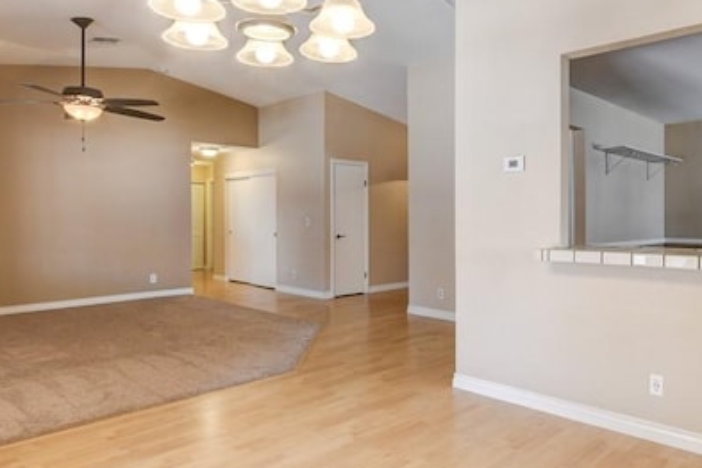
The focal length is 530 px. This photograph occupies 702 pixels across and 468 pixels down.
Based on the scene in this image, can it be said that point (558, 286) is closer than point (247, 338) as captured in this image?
Yes

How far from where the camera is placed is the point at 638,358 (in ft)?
9.05

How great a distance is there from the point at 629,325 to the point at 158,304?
20.6ft

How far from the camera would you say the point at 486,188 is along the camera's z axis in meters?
3.46

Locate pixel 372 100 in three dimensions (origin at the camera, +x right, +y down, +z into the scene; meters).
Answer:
(0.35, -1.93, 7.65)

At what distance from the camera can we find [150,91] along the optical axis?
7884 millimetres

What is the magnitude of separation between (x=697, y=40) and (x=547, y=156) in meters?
1.27

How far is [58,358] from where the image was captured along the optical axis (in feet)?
16.4

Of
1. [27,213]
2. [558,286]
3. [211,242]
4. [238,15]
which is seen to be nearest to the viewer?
[558,286]

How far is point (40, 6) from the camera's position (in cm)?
499

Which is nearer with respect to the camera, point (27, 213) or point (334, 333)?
point (334, 333)

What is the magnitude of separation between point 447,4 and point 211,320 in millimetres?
4257

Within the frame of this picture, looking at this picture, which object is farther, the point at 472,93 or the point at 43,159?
the point at 43,159

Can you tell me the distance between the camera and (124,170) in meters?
7.91

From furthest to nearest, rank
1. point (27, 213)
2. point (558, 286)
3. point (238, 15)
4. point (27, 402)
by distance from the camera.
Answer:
point (27, 213)
point (238, 15)
point (27, 402)
point (558, 286)

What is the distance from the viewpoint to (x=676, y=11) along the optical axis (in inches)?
98.4

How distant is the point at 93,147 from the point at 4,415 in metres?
4.82

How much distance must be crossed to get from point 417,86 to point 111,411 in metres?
4.51

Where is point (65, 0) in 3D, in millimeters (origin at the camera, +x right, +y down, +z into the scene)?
(-2409, -2011, 4888)

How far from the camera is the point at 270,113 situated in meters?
8.71

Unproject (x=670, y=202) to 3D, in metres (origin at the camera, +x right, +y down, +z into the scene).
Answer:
(3.72, -0.36, 5.68)

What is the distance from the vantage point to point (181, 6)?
2.03 metres

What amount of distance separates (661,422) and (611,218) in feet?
8.82
